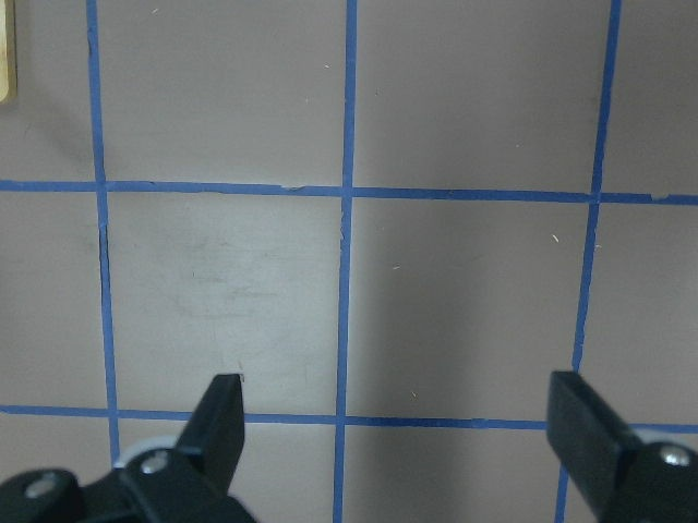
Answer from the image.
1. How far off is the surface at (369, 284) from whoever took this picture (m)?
About 0.505 m.
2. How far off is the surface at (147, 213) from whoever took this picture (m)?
About 0.494 m.
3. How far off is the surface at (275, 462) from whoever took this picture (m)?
About 0.538 m.
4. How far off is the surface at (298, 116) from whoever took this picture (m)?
About 0.478 m.
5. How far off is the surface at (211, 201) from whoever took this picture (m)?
About 0.492 m.
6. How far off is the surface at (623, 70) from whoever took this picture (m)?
About 0.469 m.
